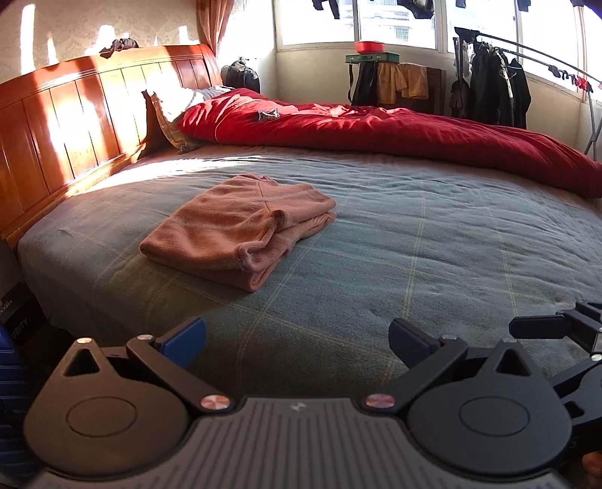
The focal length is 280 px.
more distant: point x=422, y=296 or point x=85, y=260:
point x=85, y=260
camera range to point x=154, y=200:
59.2 cm
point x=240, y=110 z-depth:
97.7 cm
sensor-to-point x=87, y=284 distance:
35.1 cm
